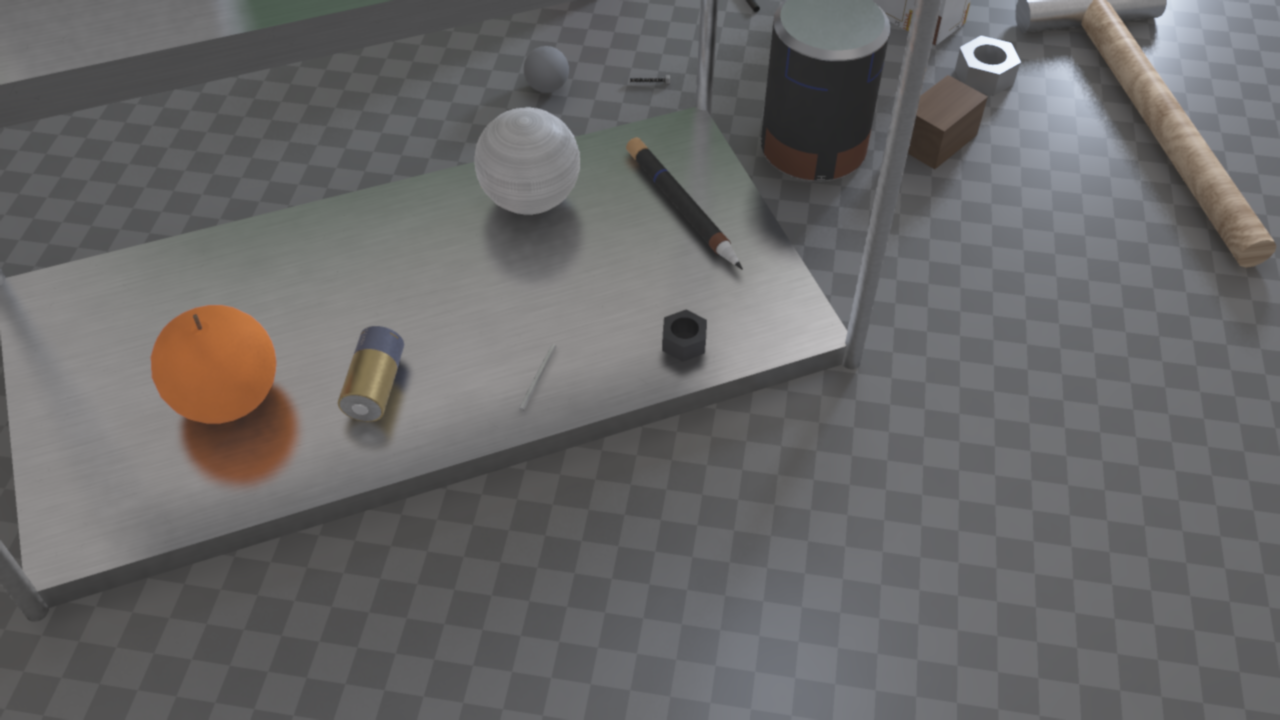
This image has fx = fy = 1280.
### I'd like the distance from the camera to the hammer at column 1158, row 112. Give it in cm. No need to be exact. Use a full sentence.
Measured from the camera, the hammer at column 1158, row 112 is 89 cm away.

### Determine whether the ball at column 546, row 69 or the spot at pixel column 187, row 415 is closer to the camera. Use a full sentence.
Between the ball at column 546, row 69 and the spot at pixel column 187, row 415, the one closer to the camera is the spot at pixel column 187, row 415.

### In the actual world, the spot at pixel column 380, row 56 is how far from the hammer at column 1158, row 112, in cm? No need to be exact. Use a full sentence.
Measured in 3D, the distance from the spot at pixel column 380, row 56 to the hammer at column 1158, row 112 is 56 cm.

